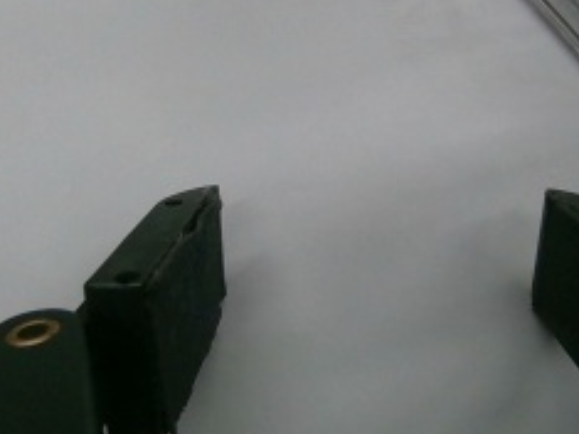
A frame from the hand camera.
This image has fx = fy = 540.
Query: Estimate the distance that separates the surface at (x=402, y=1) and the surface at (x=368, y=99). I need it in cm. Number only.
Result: 3.7
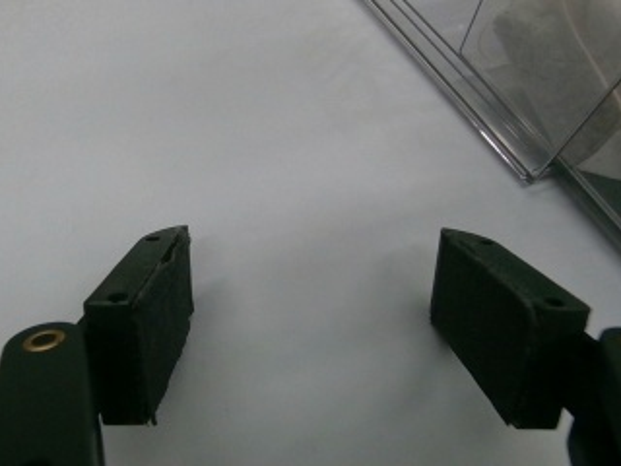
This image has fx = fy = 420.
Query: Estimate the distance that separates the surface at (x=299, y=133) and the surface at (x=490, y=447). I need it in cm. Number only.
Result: 9.9
